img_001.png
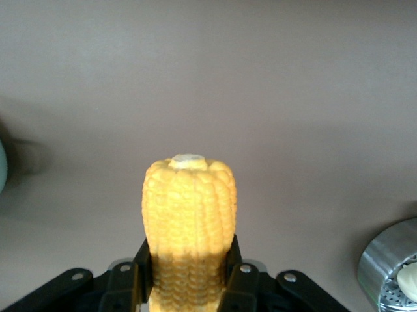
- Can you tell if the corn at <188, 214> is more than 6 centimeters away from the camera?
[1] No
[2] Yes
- 2
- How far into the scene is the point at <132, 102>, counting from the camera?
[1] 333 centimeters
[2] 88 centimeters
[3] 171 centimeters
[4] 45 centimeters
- 4
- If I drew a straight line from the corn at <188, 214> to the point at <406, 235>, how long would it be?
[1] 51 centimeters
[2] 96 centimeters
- 1
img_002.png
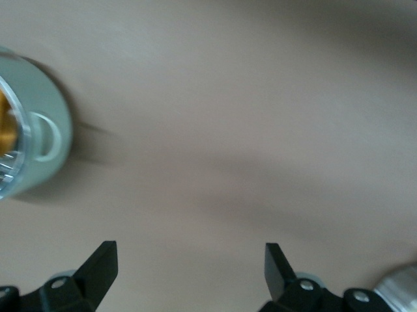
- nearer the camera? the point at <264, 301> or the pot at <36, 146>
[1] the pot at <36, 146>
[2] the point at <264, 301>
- 1
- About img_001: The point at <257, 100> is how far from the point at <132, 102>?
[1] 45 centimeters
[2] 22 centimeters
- 2
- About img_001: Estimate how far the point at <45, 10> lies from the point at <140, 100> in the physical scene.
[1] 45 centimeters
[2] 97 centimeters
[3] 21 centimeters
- 3
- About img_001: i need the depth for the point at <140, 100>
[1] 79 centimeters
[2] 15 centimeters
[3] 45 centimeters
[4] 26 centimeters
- 3
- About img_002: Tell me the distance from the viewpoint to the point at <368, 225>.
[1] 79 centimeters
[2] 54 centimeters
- 2
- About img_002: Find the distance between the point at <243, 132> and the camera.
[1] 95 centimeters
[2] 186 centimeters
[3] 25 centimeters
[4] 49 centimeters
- 4
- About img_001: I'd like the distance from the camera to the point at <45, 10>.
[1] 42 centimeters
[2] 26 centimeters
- 1
